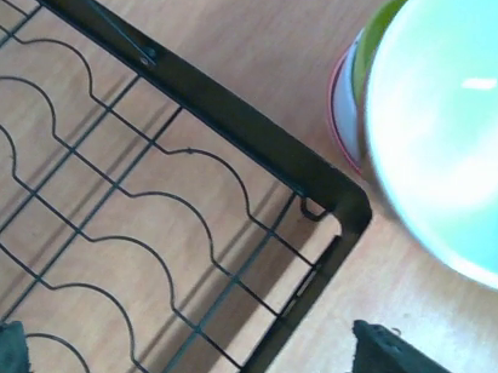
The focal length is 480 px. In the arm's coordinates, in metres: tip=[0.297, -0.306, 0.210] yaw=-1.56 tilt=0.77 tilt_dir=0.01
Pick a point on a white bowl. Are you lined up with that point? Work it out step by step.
White bowl: pixel (470, 89)
Going straight down, the gripper lands at: (187, 342)
Offset right in the picture ≈ 0.104 m
Offset up in the picture ≈ 0.091 m
Picture right, in the arm's axes = (cos(yaw), sin(yaw)) = (cos(-1.56), sin(-1.56)) = (0.011, -1.000)
Picture up, in the arm's axes = (-sin(yaw), cos(yaw)) = (1.000, 0.011)
Move = offset right × picture right + offset up × picture up = 0.104 × (0.011, -1.000) + 0.091 × (1.000, 0.011) = (0.092, -0.103) m
Goal = tip + move = (0.297, -0.306) + (0.092, -0.103) = (0.389, -0.409) m
Length of the move = √(0.092² + (-0.103)²) = 0.138 m
Lined up (within 0.02 m)? 0.138 ≥ 0.02, so no
